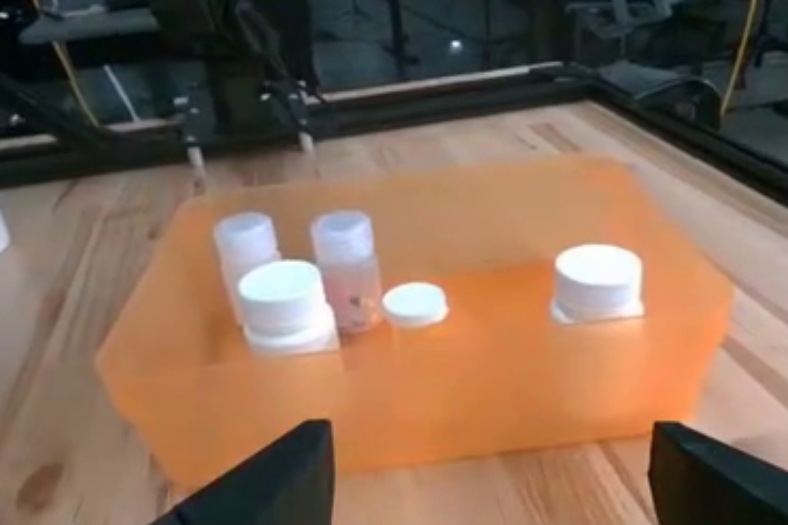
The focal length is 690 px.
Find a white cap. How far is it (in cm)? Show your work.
Position in the image: (413, 302)
Opposite edges: (383, 305), (447, 305)
Size in pixels = 447 - 383 = 64 px
Physical size ≈ 2.6 cm
Depth = focal length × physical size / size in pixels = 690 × 2.6 / 64 = 28.0 cm
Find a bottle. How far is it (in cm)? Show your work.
Position in the image: (343, 230)
Opposite edges: (338, 211), (357, 330)
Size in pixels = √((357 - 338)² + (330 - 211)²) = 121 px
Physical size ≈ 6.5 cm
Depth = focal length × physical size / size in pixels = 690 × 6.5 / 121 = 37.1 cm
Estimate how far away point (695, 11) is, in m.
3.281
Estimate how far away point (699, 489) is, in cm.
8.9
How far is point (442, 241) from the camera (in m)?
0.428
